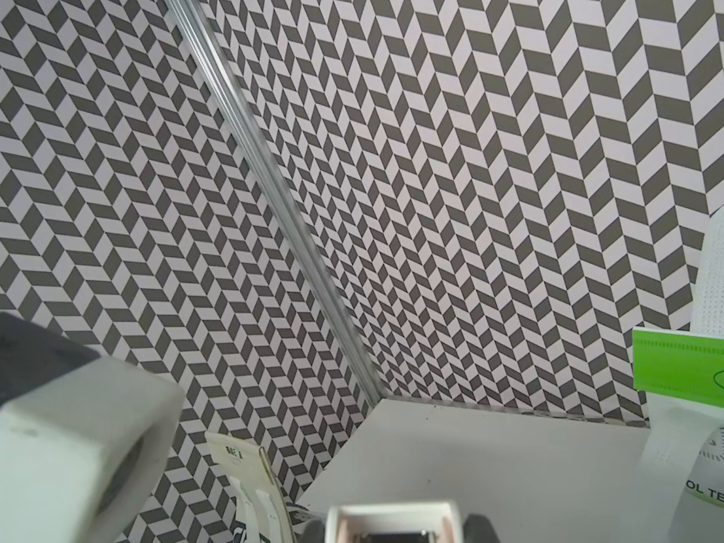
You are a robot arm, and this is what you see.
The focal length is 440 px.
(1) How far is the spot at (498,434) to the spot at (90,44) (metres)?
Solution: Estimated: 0.732 meters.
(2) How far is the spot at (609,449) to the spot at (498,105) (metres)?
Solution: Estimated: 0.392 meters.
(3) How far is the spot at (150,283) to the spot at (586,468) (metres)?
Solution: Estimated: 0.601 meters.
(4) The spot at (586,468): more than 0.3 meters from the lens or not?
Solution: Yes
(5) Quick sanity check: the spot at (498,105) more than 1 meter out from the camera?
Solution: No
